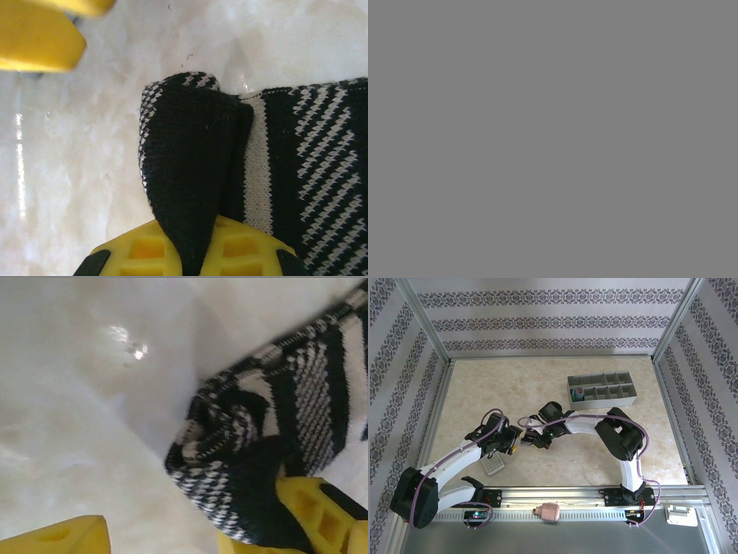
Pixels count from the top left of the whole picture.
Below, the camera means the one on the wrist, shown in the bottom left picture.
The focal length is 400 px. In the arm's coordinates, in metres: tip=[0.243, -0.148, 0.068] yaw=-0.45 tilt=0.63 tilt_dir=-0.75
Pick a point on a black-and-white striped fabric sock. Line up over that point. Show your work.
Black-and-white striped fabric sock: at (357, 378)
Where the gripper would land: (131, 412)
Error right in the picture ≈ 0.096 m
Error up in the picture ≈ -0.015 m (measured parallel to the ground, though from here the point appears above the landing spot)
Picture right, in the arm's axes = (cos(yaw), sin(yaw)) = (cos(-0.45), sin(-0.45)) = (0.900, -0.435)
Picture up, in the arm's axes = (-sin(yaw), cos(yaw)) = (0.435, 0.900)
Move = error right * picture right + error up * picture up = 0.096 * (0.900, -0.435) + (-0.015) * (0.435, 0.900) = (0.080, -0.055) m
Goal = tip + move = (0.243, -0.148) + (0.080, -0.055) = (0.323, -0.203) m
Length of the move = sqrt(0.080^2 + (-0.055)^2) = 0.097 m
Lined up already (within 0.02 m)? 0.097 >= 0.02, so no
